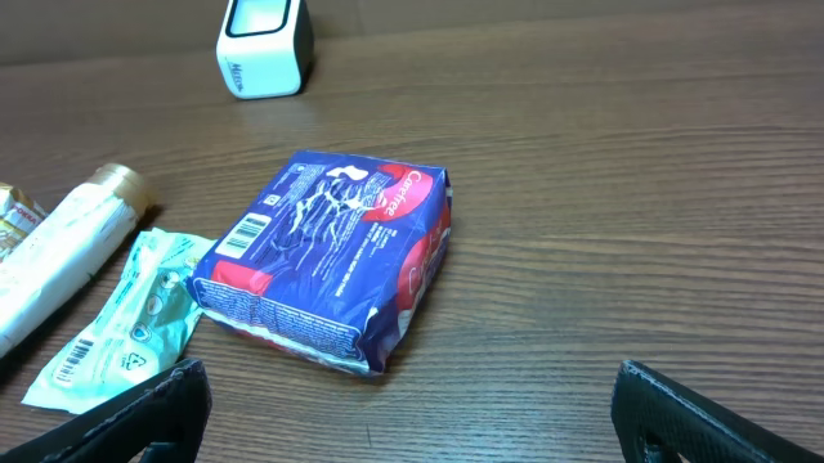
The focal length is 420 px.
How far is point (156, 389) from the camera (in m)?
0.077
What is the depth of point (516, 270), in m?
0.271
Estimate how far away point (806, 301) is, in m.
0.231
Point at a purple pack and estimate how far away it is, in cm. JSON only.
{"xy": [313, 277], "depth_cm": 21.6}
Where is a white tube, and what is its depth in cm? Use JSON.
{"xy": [56, 261], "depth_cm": 28.3}
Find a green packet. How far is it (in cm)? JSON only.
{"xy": [130, 345], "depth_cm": 23.2}
